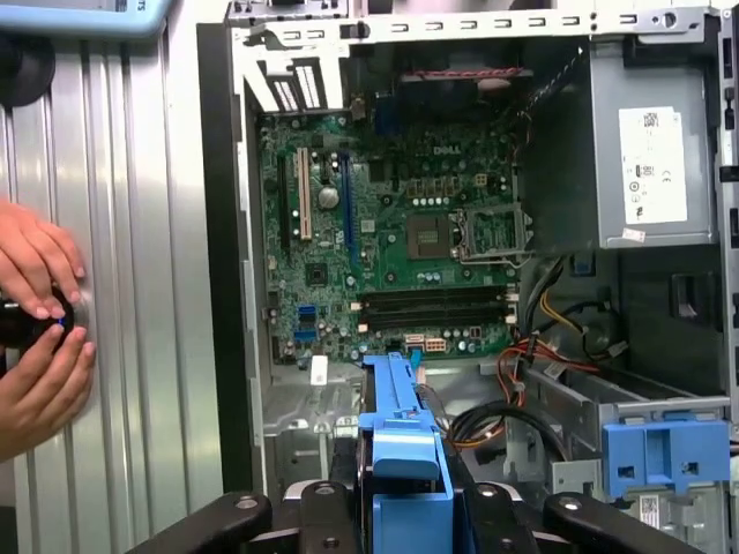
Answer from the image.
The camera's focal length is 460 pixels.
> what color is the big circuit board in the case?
the circuit board is green.
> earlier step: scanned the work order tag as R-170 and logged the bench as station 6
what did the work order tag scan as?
it was R-170
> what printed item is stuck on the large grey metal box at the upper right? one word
label
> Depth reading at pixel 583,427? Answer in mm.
329 millimeters
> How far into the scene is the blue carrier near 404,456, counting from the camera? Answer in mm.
117 millimeters
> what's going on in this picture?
an open desktop computer case with its insides exposed sits under a gripper, while someone's hands hold a dark object over a ridged metal surface on the left.
